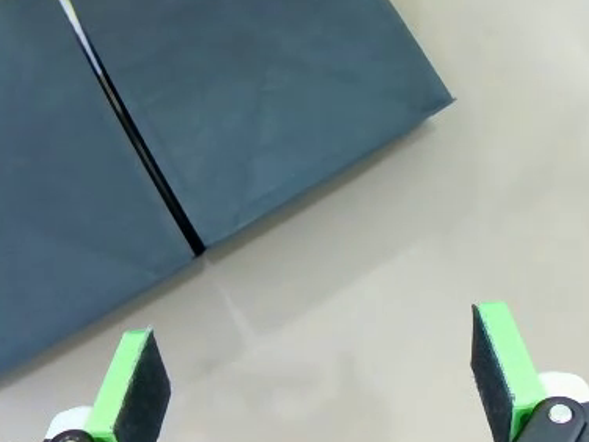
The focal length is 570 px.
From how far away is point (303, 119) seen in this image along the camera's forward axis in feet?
1.302

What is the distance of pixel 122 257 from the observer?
37.4 centimetres

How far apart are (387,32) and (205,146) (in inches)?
6.38

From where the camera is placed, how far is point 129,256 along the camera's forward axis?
37.5 cm

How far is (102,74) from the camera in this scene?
0.389m

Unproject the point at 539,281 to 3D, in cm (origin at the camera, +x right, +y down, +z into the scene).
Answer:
(19.7, 5.2, 42.9)

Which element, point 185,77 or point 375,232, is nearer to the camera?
point 185,77

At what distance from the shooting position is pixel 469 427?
1.307 feet

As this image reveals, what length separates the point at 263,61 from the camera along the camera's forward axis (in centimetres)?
39.7

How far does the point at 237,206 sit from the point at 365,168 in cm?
12.7

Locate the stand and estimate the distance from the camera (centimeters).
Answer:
[246,52], 39.5 centimeters

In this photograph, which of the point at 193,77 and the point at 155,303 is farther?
the point at 155,303

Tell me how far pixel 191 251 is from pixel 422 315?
180mm

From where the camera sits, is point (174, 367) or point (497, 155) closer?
point (174, 367)

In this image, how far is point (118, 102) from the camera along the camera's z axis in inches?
15.25

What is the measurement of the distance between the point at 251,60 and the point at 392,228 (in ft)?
0.558

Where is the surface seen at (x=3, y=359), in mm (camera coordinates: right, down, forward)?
(-204, 101, 357)

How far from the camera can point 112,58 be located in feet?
1.256
